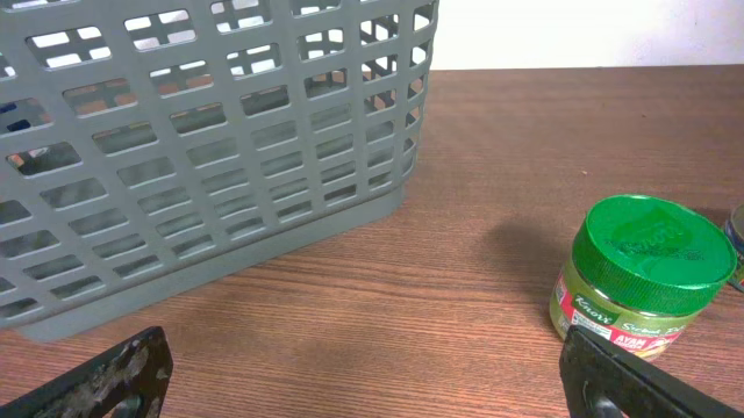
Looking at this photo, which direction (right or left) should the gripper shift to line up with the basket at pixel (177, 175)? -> left
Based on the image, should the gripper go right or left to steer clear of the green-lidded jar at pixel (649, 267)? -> left
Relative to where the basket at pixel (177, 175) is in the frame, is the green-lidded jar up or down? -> down
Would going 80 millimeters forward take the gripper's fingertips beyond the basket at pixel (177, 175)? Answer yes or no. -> no
